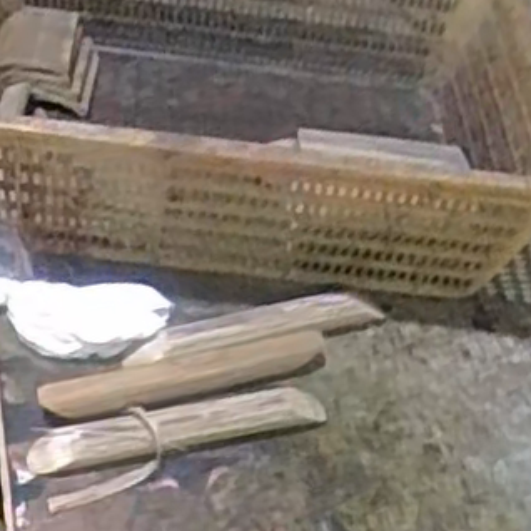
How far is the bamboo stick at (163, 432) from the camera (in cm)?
52.2
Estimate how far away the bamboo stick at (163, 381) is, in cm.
55.2
